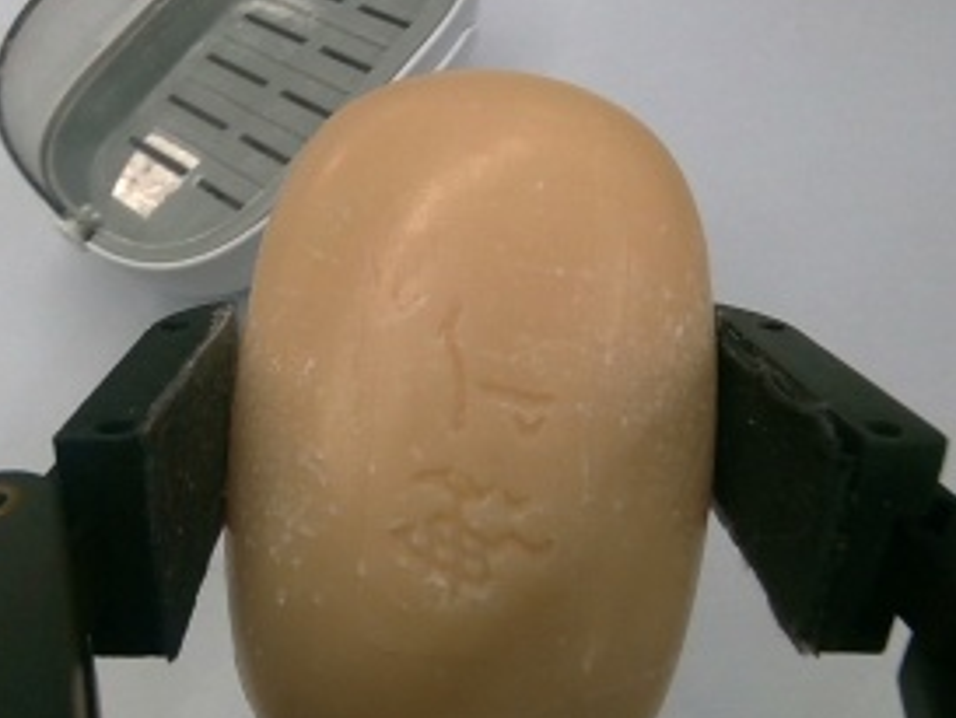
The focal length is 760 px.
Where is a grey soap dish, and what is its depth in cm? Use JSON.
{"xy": [183, 61], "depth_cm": 21.5}
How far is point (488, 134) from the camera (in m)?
0.09
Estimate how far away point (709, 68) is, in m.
0.23
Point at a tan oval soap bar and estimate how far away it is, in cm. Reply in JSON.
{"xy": [474, 415], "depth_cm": 7.7}
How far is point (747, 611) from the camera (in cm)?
19.7
